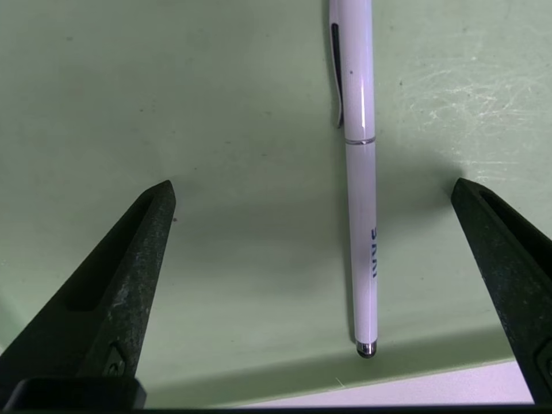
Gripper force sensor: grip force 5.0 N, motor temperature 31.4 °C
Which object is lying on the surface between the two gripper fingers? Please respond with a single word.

Pen

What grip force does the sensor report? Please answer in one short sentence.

The reported grip force is 5.0 N.

How far away does the pen seen at (361, 173) sit from the point where this was shot? I need it in meters.

about 0.121 meters

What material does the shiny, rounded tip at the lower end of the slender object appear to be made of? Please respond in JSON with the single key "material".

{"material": "metal"}

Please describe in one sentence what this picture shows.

The picture shows a pale pen with a clip lying on a scuffed, greenish surface between two dark gripper fingers.

